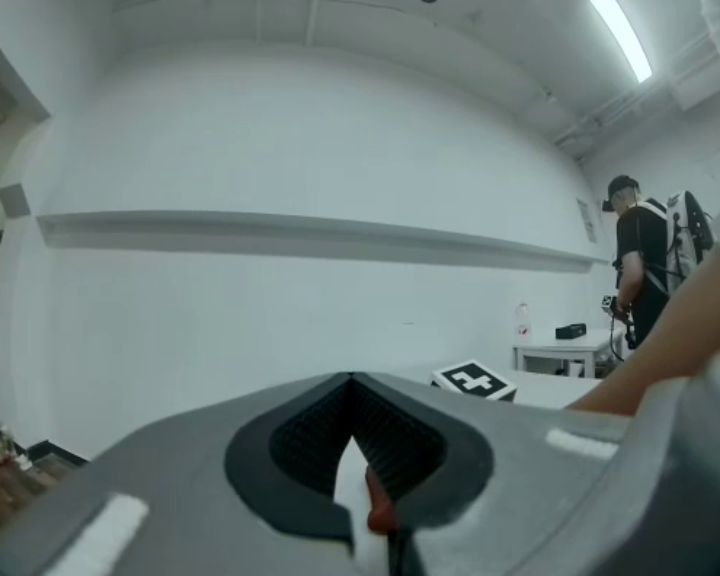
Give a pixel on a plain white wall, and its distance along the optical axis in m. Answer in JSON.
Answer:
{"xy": [287, 152], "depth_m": 0.902}

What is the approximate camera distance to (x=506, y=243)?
1325mm

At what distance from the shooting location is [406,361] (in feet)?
3.633

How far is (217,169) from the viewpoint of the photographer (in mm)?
789

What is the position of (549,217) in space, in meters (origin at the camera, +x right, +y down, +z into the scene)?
(1.679, -0.570, 1.544)

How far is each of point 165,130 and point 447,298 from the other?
1.808m

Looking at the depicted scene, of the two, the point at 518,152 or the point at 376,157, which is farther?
the point at 518,152

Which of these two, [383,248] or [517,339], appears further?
[517,339]

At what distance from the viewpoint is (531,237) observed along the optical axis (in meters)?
1.388

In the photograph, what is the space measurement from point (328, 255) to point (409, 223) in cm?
43.5

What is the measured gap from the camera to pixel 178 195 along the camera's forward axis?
28.45 inches

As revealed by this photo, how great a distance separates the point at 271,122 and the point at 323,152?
33.3 cm

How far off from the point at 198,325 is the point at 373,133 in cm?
134.5

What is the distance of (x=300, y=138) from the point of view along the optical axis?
3.057 feet

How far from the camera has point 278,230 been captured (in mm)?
990

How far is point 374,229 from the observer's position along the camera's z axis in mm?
1053

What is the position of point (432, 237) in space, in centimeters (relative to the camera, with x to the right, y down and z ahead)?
(41.2, -27.7, 118.4)

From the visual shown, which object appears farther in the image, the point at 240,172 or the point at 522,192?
the point at 522,192
